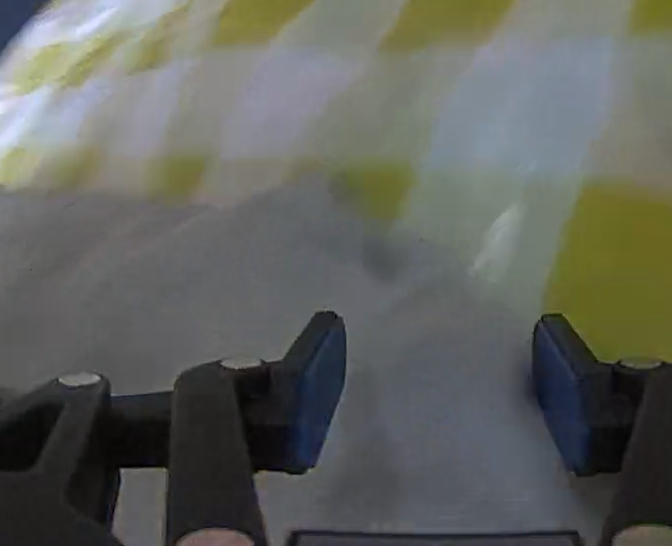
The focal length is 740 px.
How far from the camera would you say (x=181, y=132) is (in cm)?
33.2

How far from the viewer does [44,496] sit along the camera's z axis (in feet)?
0.219

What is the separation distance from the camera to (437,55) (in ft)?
0.832

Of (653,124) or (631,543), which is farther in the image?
(653,124)

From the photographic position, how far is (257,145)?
0.934 ft

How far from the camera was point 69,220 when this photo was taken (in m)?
0.338

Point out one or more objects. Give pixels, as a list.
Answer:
- grey pants (205, 272)

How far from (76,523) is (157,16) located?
0.437m

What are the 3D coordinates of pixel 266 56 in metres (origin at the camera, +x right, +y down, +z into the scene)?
(-0.031, -0.093, 0.312)

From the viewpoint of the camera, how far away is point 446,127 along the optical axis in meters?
0.229

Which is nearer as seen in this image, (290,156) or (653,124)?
(653,124)

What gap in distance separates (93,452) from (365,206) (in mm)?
158

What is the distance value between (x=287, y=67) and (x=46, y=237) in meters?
0.144

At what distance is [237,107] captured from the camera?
0.307 meters

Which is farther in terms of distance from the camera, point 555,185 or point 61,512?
point 555,185

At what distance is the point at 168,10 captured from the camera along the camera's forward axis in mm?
437

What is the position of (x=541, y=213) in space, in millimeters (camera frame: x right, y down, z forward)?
(55, -15, 192)

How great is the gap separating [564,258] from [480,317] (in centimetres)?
2.7
